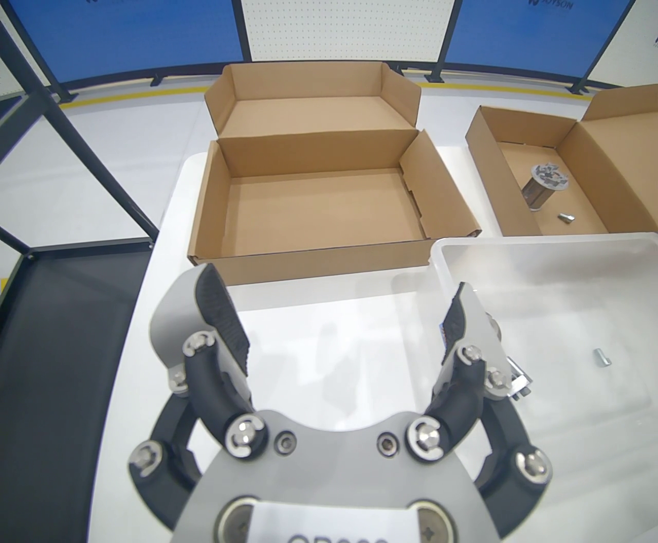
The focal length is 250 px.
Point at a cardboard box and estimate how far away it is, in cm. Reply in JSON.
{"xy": [330, 183], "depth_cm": 40.5}
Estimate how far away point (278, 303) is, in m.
0.30
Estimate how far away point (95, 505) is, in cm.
20.3
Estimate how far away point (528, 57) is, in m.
1.64
